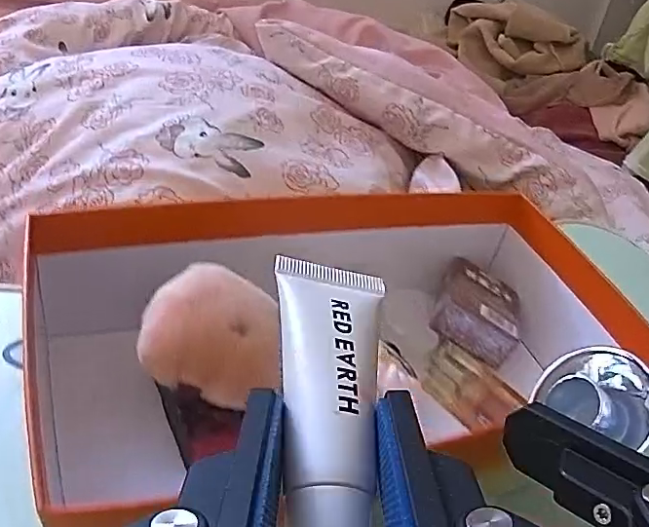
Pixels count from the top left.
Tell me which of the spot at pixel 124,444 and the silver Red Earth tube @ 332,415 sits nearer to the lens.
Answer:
silver Red Earth tube @ 332,415
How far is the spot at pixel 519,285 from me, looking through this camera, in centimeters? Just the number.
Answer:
31.2
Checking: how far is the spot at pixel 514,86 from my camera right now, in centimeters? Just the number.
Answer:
101.9
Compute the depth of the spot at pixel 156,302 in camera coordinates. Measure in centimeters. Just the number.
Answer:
20.1
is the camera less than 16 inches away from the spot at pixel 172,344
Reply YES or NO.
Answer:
YES.
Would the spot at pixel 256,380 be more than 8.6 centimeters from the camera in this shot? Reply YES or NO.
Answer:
YES.
